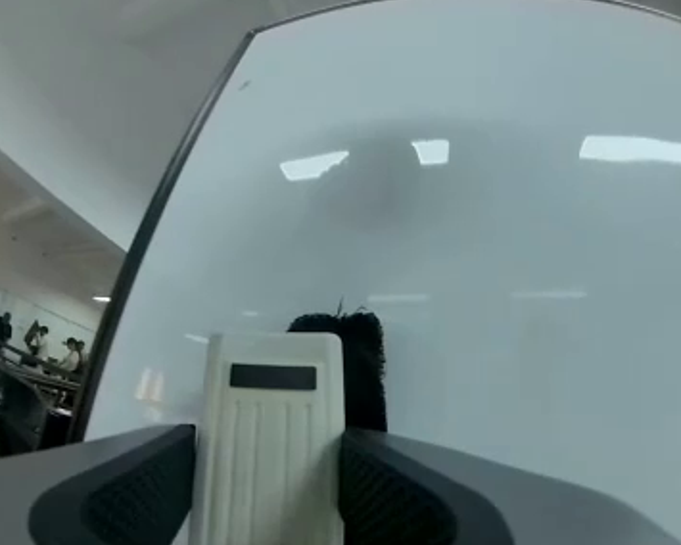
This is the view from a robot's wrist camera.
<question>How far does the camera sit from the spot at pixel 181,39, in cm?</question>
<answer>156.1 centimeters.</answer>
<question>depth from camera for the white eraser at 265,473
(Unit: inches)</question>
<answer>3.0 inches.</answer>
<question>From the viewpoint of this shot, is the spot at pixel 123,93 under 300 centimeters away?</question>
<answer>Yes.</answer>
